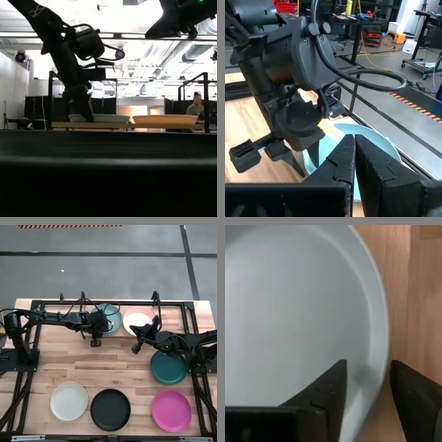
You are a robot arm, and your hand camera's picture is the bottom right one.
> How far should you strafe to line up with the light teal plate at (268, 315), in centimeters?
For the light teal plate at (268, 315): 7.4 centimeters left.
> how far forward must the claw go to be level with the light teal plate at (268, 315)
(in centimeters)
Around 4.4 centimeters forward.
